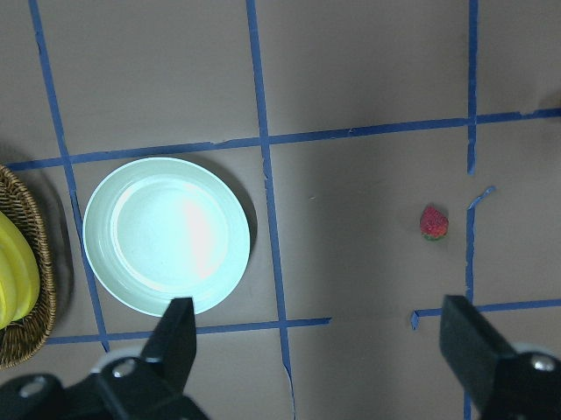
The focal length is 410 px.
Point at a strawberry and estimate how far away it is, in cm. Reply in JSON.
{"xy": [433, 220], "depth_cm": 47.1}
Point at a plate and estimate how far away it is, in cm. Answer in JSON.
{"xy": [166, 231], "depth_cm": 49.7}
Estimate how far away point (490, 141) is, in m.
0.473
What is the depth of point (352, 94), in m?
0.463
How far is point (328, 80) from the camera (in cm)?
46.1
